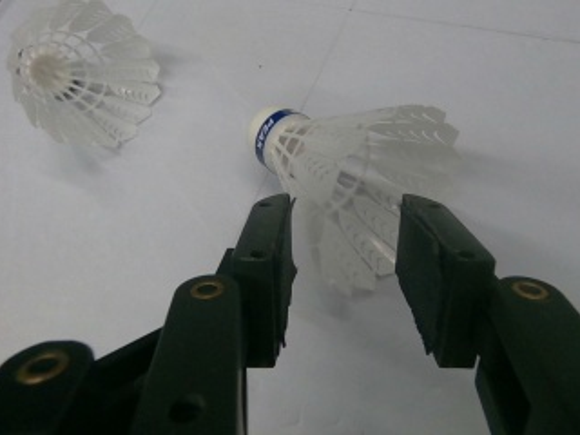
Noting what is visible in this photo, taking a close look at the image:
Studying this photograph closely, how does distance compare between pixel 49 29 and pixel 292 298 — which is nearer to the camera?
pixel 292 298

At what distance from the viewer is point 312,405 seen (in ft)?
0.439

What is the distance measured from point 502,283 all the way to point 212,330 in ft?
0.171

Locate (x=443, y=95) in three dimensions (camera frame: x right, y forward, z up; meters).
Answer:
(0.065, 0.163, 0.052)

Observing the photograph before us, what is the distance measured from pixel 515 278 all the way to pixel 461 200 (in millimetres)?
79

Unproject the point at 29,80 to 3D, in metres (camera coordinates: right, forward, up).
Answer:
(-0.124, 0.196, 0.066)

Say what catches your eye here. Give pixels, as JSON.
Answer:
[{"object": "shuttlecock", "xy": [348, 173]}]

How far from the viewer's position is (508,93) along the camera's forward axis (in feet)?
0.511

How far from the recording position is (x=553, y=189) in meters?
0.137

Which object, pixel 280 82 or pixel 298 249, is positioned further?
pixel 280 82

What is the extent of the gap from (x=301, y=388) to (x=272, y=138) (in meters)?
0.090

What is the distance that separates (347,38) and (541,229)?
0.122m

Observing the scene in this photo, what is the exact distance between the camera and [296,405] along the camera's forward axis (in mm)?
135

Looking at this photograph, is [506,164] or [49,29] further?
[49,29]

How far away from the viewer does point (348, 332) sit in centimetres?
13.9

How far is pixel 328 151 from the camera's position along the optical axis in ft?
0.414

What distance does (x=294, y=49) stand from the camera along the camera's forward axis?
0.194 metres

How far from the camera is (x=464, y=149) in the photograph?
0.499 ft
